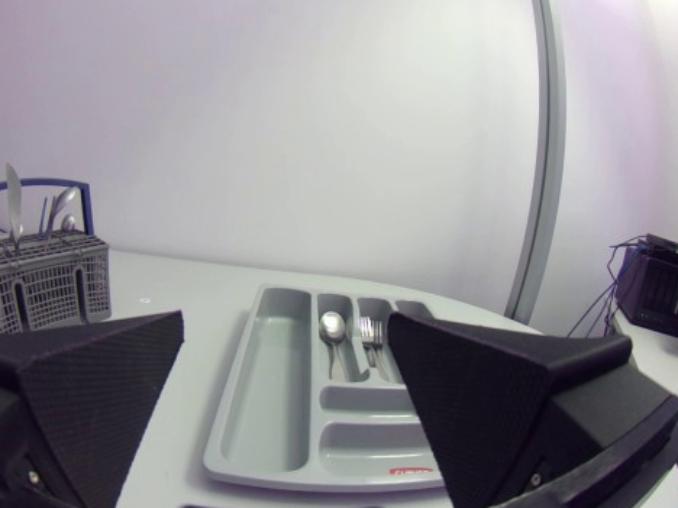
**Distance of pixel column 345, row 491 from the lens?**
That's 8.2 inches.

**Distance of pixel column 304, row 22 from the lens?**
That's 26.2 inches.

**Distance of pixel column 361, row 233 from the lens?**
That's 32.4 inches.

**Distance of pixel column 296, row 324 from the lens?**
That's 20.7 inches.

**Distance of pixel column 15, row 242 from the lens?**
That's 10.2 inches.

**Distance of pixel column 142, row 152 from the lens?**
That's 27.0 inches.

